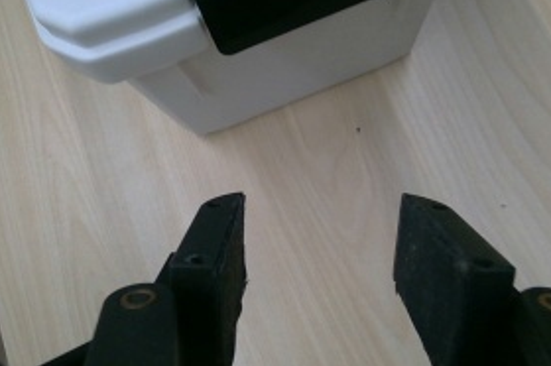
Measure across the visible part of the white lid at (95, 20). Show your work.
Actual size ≈ 5.4 cm
Edges: (34, 20), (199, 20)
Apparent size = 199 − 34 = 165 px
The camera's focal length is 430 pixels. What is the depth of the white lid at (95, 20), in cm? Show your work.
Depth = focal length × actual size / apparent size = 430 × 5.4 / 165 = 14.1 cm
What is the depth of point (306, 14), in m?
0.149
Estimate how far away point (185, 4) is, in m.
0.140
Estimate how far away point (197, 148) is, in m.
0.282
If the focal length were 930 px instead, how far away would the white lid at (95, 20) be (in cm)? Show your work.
Depth = focal length × actual size / apparent size = 930 × 5.4 / 165 = 30.4 cm
